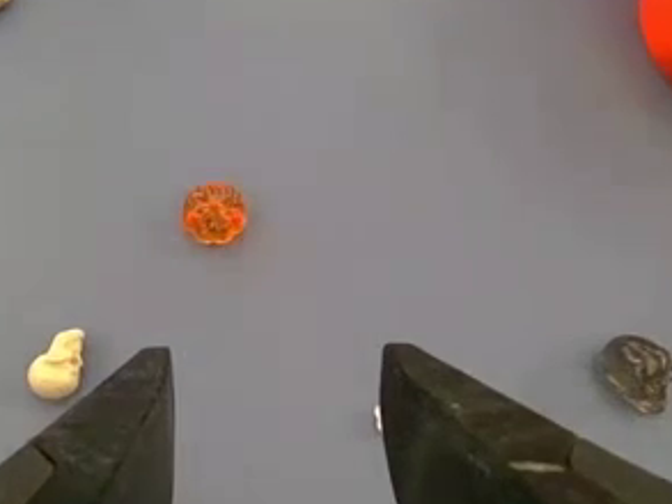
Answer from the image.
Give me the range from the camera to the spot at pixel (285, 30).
About 12.2 inches from the camera.
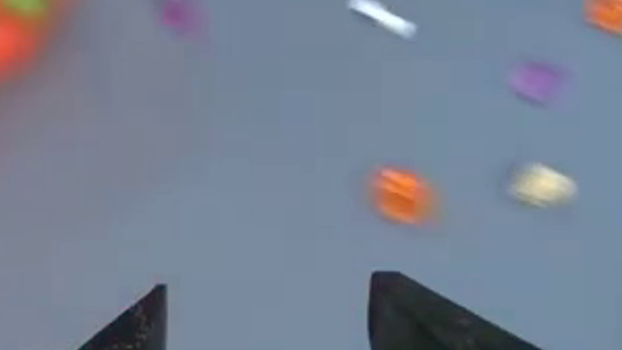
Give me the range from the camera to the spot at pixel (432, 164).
About 13.6 inches from the camera.
